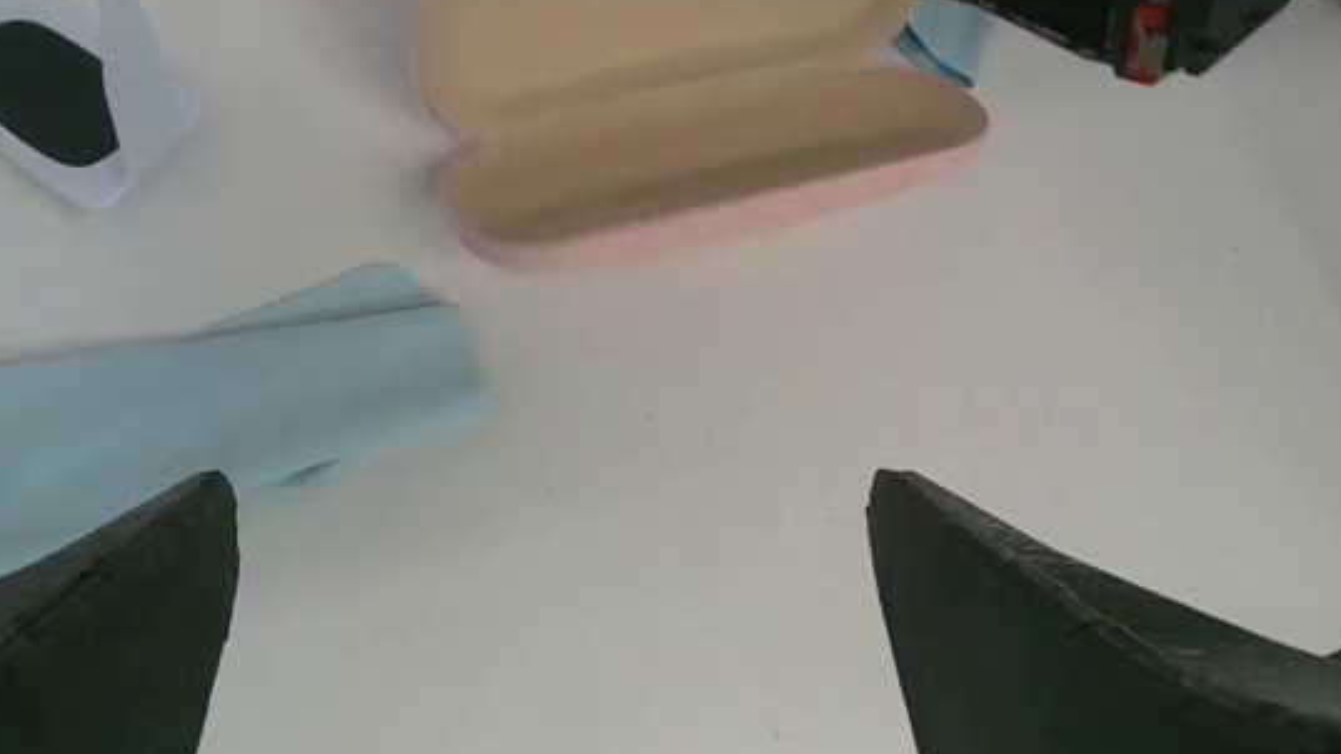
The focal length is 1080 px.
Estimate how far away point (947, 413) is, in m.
0.34
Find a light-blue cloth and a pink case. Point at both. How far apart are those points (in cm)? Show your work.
Light-blue cloth: pixel (335, 373), depth ≈ 29.2 cm
Pink case: pixel (643, 36), depth ≈ 31.2 cm
Gap in the image plane ≈ 12.9 cm
Depth gap = 31.2 − 29.2 = 2.0 cm
Distance = √(gap in the image plane² + depth gap²) = √(12.9² + 2.0²) = 13.1 cm
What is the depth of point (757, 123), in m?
0.33
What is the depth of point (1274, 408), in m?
0.37
